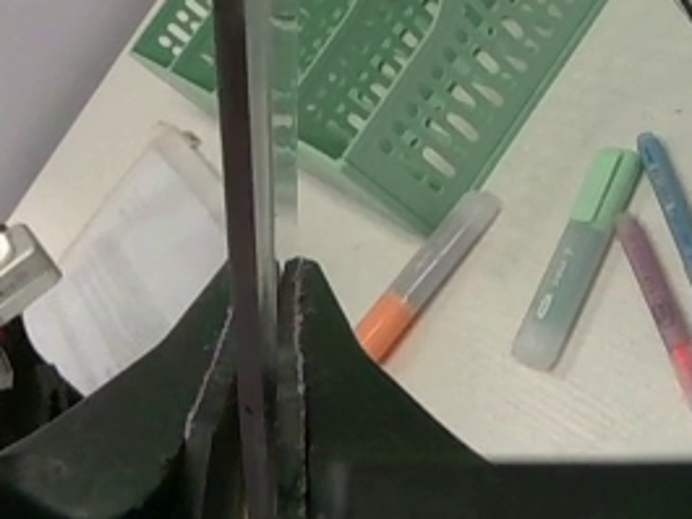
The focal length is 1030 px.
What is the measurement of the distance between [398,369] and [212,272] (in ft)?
0.674

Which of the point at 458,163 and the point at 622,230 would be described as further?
the point at 458,163

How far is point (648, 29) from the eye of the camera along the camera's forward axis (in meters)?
0.557

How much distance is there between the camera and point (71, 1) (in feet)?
3.302

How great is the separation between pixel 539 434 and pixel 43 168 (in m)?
0.708

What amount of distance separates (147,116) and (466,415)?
0.502 metres

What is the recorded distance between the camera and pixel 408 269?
575 millimetres

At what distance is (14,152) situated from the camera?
1.020 metres

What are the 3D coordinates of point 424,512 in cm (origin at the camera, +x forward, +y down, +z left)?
(3.4, 0.8, -0.2)

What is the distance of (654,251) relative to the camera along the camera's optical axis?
48.7 centimetres

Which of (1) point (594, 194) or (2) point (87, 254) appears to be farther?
(2) point (87, 254)

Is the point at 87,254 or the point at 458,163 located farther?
the point at 87,254

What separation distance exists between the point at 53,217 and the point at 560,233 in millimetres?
565

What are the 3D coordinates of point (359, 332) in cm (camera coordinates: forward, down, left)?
(57.2, 3.9, -0.7)

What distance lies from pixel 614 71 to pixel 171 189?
38.5cm

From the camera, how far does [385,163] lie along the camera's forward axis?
1.801ft

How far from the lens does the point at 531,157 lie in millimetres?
572

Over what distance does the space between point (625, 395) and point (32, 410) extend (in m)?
0.277

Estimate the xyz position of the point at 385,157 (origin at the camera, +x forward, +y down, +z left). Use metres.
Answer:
(0.548, -0.055, -0.021)

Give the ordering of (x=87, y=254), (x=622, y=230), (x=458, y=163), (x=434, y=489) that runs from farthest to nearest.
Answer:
1. (x=87, y=254)
2. (x=458, y=163)
3. (x=622, y=230)
4. (x=434, y=489)

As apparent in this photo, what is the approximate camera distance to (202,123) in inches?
33.09

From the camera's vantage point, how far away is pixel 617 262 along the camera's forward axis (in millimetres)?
501

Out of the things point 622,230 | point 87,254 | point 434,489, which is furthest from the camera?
point 87,254
